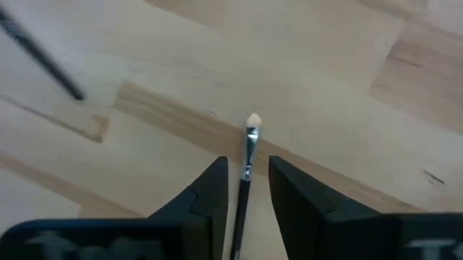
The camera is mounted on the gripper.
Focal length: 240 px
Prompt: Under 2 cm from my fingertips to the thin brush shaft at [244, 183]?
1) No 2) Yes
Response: 1

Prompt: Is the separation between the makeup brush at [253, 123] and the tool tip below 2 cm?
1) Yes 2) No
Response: 2

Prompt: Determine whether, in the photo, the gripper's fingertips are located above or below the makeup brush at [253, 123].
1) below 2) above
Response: 1

